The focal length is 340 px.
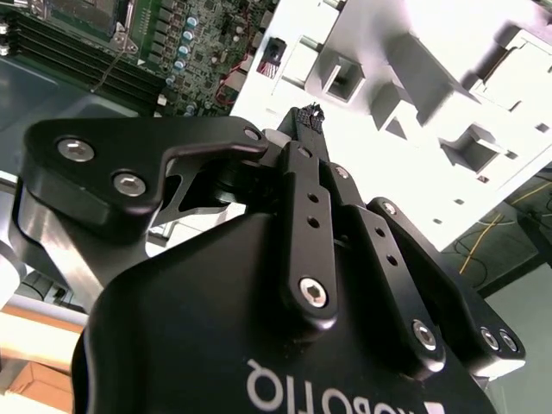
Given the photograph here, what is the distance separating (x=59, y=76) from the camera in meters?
0.337

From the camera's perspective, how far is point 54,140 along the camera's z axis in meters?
0.076

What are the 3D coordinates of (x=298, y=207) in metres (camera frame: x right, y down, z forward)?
(0.007, 0.000, 0.093)

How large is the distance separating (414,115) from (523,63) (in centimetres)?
10.0

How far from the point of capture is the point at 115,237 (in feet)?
0.247

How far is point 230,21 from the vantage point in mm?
296

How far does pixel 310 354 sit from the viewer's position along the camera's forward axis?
6.8cm

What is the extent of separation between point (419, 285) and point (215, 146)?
0.080m

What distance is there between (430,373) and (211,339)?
48mm

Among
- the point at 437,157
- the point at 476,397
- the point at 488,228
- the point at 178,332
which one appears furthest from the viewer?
the point at 488,228

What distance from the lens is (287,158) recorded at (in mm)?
120

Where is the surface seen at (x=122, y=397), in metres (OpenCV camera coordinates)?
(-0.021, 0.027, 0.048)

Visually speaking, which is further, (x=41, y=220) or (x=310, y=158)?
(x=310, y=158)

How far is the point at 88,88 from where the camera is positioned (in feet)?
1.127

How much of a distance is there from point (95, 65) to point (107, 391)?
1.166 feet

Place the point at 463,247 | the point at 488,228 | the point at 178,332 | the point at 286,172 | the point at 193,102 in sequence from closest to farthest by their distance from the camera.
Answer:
the point at 178,332 < the point at 286,172 < the point at 193,102 < the point at 488,228 < the point at 463,247

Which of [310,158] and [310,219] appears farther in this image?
[310,158]

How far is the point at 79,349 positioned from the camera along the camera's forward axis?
6.1 centimetres

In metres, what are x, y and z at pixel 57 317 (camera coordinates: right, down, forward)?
(-0.661, 0.342, 1.031)

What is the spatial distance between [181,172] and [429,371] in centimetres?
7.9

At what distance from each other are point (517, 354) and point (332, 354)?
0.196 ft

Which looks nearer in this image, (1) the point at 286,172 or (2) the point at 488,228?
(1) the point at 286,172

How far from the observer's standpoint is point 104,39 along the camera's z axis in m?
0.312
